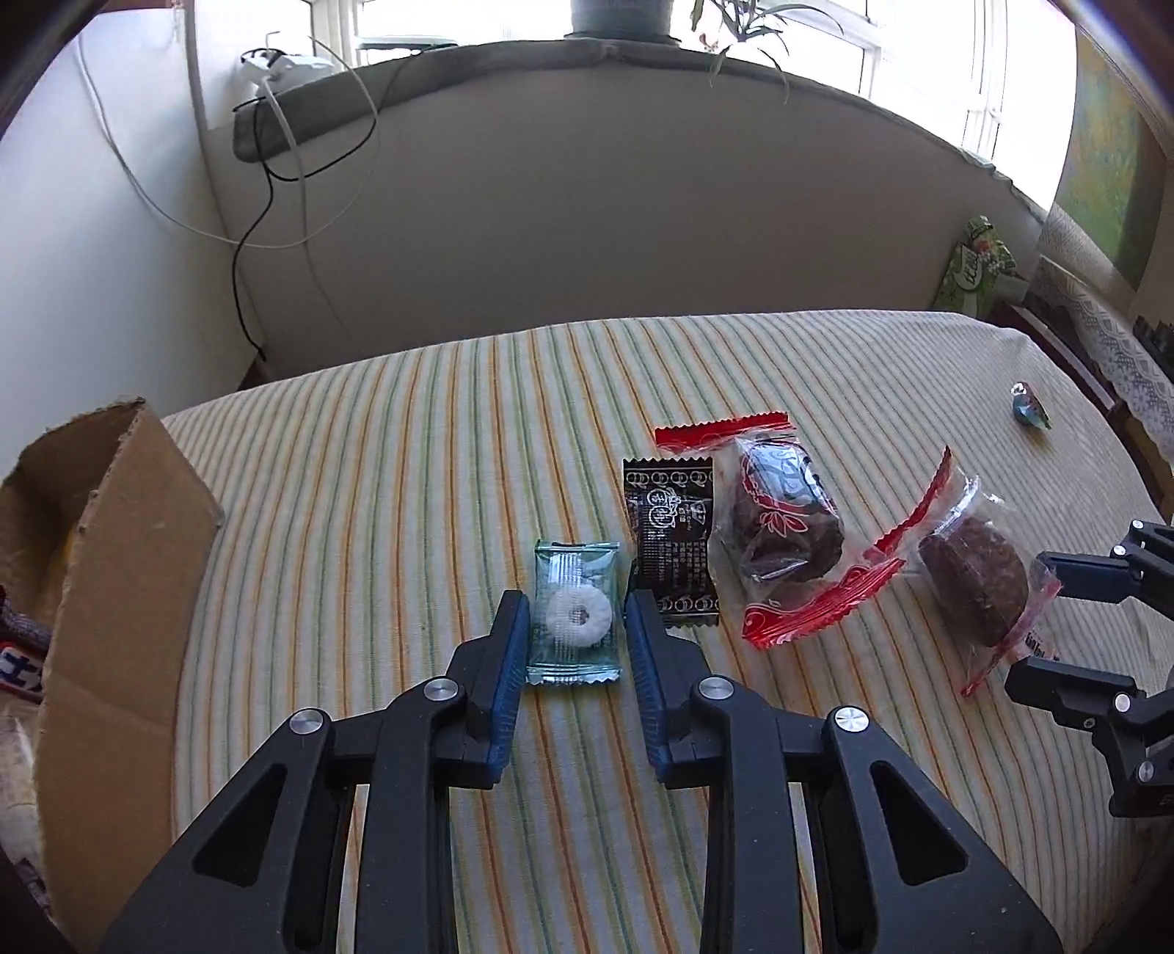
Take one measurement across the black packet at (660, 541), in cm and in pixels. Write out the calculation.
Actual size ≈ 2.1 cm
Opposite edges: (635, 543), (708, 540)
Apparent size = √((708 − 635)² + (543 − 540)²) = 73 px
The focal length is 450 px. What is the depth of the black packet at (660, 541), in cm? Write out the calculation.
Distance from the camera = focal length × actual size / apparent size = 450 × 2.1 / 73 = 12.9 cm
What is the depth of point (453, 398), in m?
0.185
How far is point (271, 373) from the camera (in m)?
0.487
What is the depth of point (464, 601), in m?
0.129
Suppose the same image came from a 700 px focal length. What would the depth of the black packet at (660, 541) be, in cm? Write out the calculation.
Distance from the camera = focal length × actual size / apparent size = 700 × 2.1 / 73 = 20.1 cm
